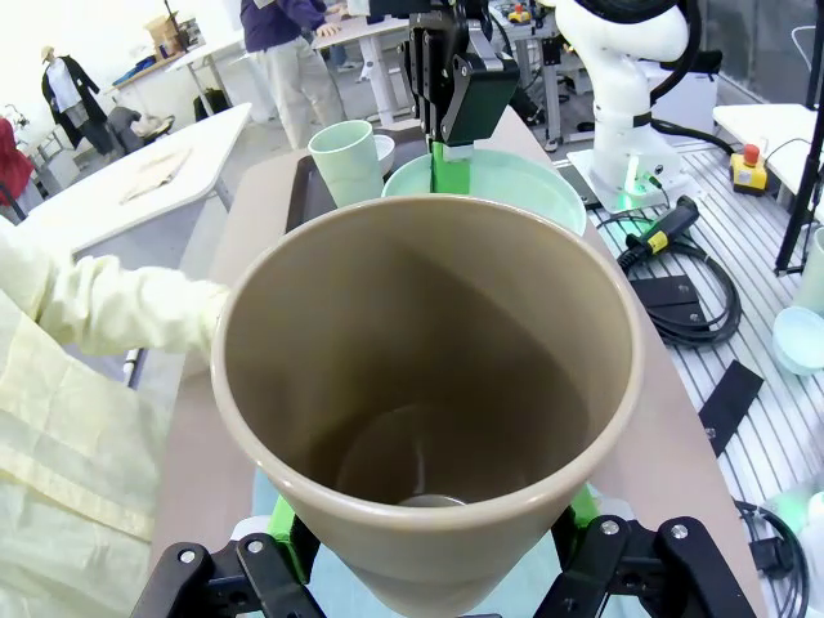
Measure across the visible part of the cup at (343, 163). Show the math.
Actual size ≈ 7.7 cm
Endpoints: (319, 170), (376, 155)
Size in the image = √((376 − 319)² + (170 − 155)²) = 59 px
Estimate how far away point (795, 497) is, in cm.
41.1
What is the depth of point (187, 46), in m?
3.19
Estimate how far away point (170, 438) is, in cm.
51.6
